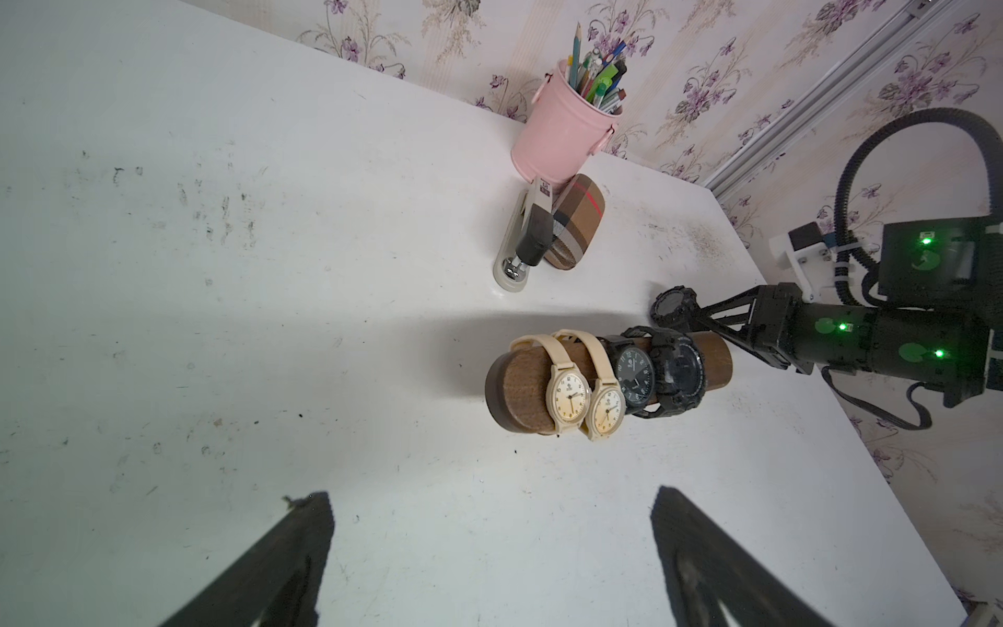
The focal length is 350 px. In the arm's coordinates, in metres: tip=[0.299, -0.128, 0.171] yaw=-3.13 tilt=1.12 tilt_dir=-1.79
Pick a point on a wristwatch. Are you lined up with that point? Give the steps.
Wristwatch: pixel (677, 358)
Spot straight below the gripper: (385, 541)
Error right in the image ≈ 0.182 m
Error up in the image ≈ 0.110 m
Image right, in the arm's axes = (cos(yaw), sin(yaw)) = (cos(-3.13), sin(-3.13)) = (-1.000, -0.012)
Image up, in the arm's axes = (-sin(yaw), cos(yaw)) = (0.012, -1.000)
Move = error right × image right + error up × image up = 0.182 × (-1.000, -0.012) + 0.110 × (0.012, -1.000) = (-0.181, -0.112) m
Goal = tip + move = (0.299, -0.128) + (-0.181, -0.112) = (0.118, -0.240) m
Distance to move = √((-0.181)² + (-0.112)²) = 0.213 m
Lined up (within 0.02 m)? 0.213 ≥ 0.02, so no
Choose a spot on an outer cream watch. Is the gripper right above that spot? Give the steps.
Outer cream watch: pixel (569, 397)
Spot straight below the gripper: (385, 541)
Error right in the image ≈ 0.084 m
Error up in the image ≈ 0.068 m
Image right, in the arm's axes = (cos(yaw), sin(yaw)) = (cos(-3.13), sin(-3.13)) = (-1.000, -0.012)
Image up, in the arm's axes = (-sin(yaw), cos(yaw)) = (0.012, -1.000)
Move = error right × image right + error up × image up = 0.084 × (-1.000, -0.012) + 0.068 × (0.012, -1.000) = (-0.083, -0.069) m
Goal = tip + move = (0.299, -0.128) + (-0.083, -0.069) = (0.216, -0.197) m
Distance to move = √((-0.083)² + (-0.069)²) = 0.108 m
Lined up (within 0.02 m)? 0.108 ≥ 0.02, so no
